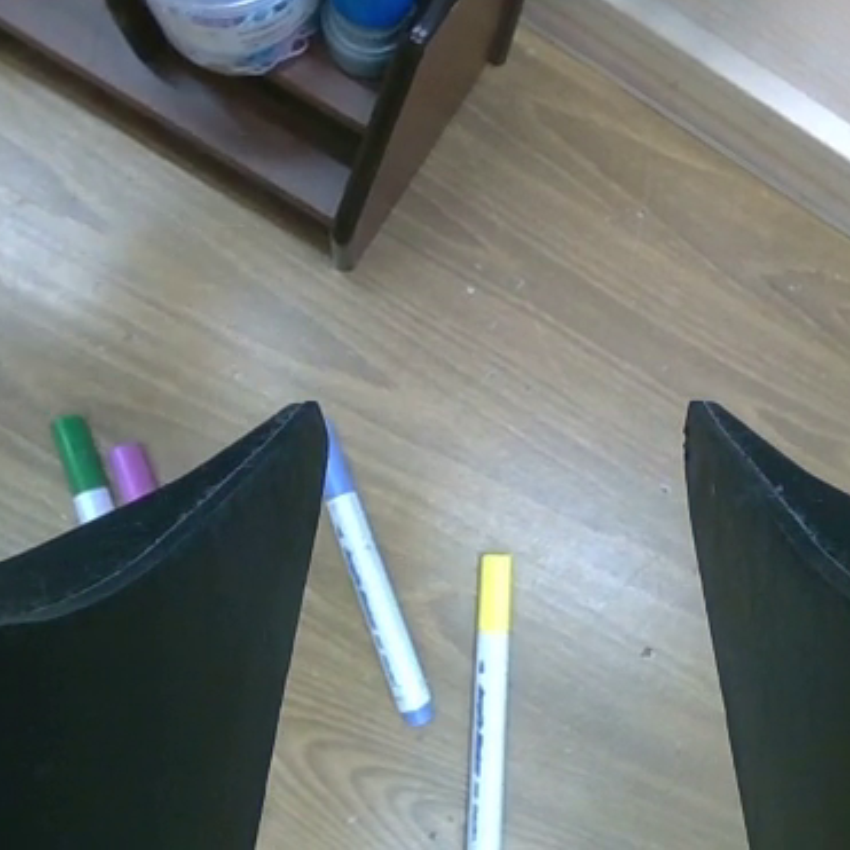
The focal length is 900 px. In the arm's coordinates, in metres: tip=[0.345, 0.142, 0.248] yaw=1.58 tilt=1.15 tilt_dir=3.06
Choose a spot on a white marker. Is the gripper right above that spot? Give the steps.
White marker: pixel (351, 523)
Going straight down, the gripper lands at: (410, 500)
Gap right in the image: about -0.023 m
Gap up in the image: about -0.009 m
Image right, in the arm's axes = (cos(yaw), sin(yaw)) = (cos(1.58), sin(1.58)) = (-0.009, 1.000)
Image up, in the arm's axes = (-sin(yaw), cos(yaw)) = (-1.000, -0.009)
Move = gap right * image right + gap up * image up = -0.023 * (-0.009, 1.000) + (-0.009) * (-1.000, -0.009) = (0.009, -0.023) m
New position = tip + move = (0.345, 0.142) + (0.009, -0.023) = (0.354, 0.119) m
Distance to move = sqrt(0.009^2 + (-0.023)^2) = 0.025 m
Lined up (within 0.02 m)? 0.025 >= 0.02, so no
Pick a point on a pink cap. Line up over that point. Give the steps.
Pink cap: pixel (131, 470)
Going straight down, the gripper lands at: (410, 500)
Gap right in the image: about -0.107 m
Gap up in the image: about 0.010 m
Image right, in the arm's axes = (cos(yaw), sin(yaw)) = (cos(1.58), sin(1.58)) = (-0.009, 1.000)
Image up, in the arm's axes = (-sin(yaw), cos(yaw)) = (-1.000, -0.009)
Move = gap right * image right + gap up * image up = -0.107 * (-0.009, 1.000) + 0.010 * (-1.000, -0.009) = (-0.009, -0.107) m
New position = tip + move = (0.345, 0.142) + (-0.009, -0.107) = (0.336, 0.035) m
Distance to move = sqrt((-0.009)^2 + (-0.107)^2) = 0.107 m
Already lined up (within 0.02 m)? 0.107 >= 0.02, so no
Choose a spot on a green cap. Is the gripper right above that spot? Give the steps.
Green cap: pixel (69, 431)
Going straight down, the gripper lands at: (410, 500)
Gap right in the image: about -0.131 m
Gap up in the image: about 0.024 m
Image right, in the arm's axes = (cos(yaw), sin(yaw)) = (cos(1.58), sin(1.58)) = (-0.009, 1.000)
Image up, in the arm's axes = (-sin(yaw), cos(yaw)) = (-1.000, -0.009)
Move = gap right * image right + gap up * image up = -0.131 * (-0.009, 1.000) + 0.024 * (-1.000, -0.009) = (-0.023, -0.131) m
New position = tip + move = (0.345, 0.142) + (-0.023, -0.131) = (0.322, 0.011) m
Distance to move = sqrt((-0.023)^2 + (-0.131)^2) = 0.133 m
Lined up (within 0.02 m)? 0.133 >= 0.02, so no
